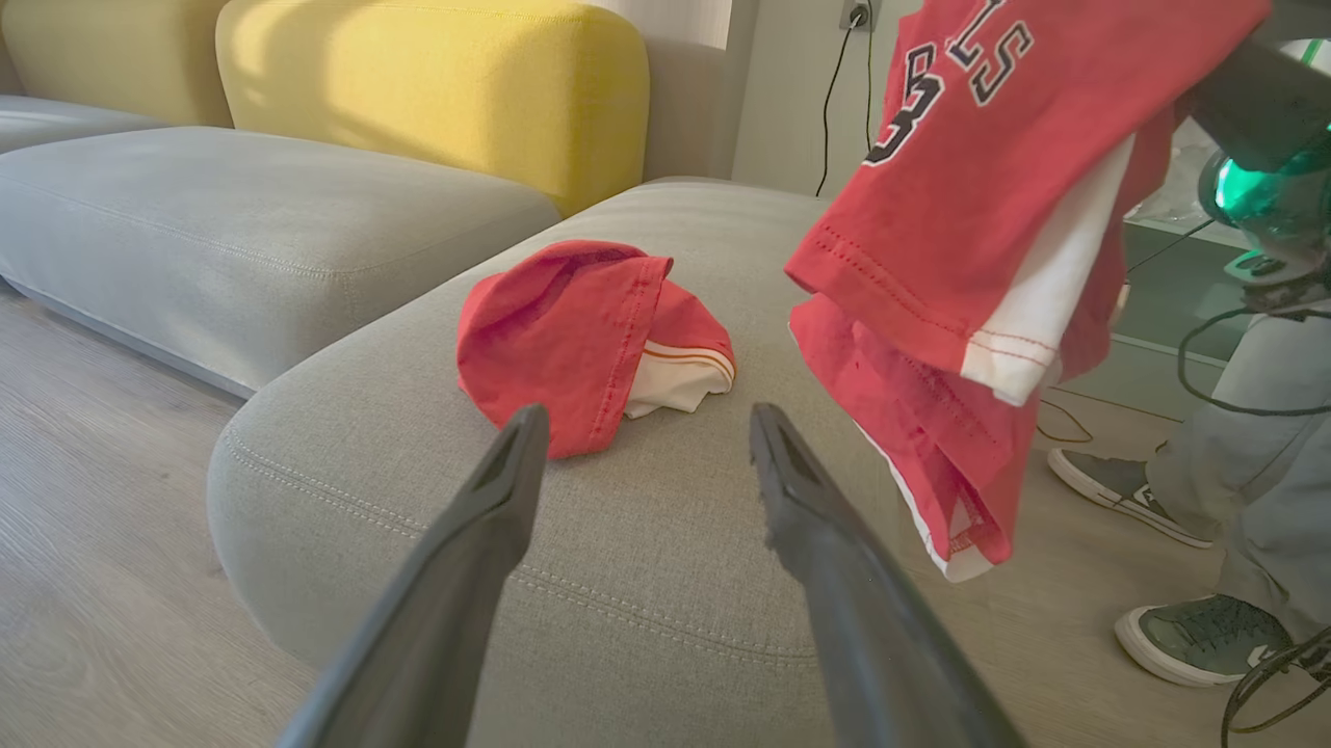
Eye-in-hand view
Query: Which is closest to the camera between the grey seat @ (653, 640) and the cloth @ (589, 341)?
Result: The grey seat
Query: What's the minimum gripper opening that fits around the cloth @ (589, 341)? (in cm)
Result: About 12.6 centimetres
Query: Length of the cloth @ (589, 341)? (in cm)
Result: About 19.4 centimetres
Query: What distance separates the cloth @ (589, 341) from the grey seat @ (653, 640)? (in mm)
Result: About 188 millimetres
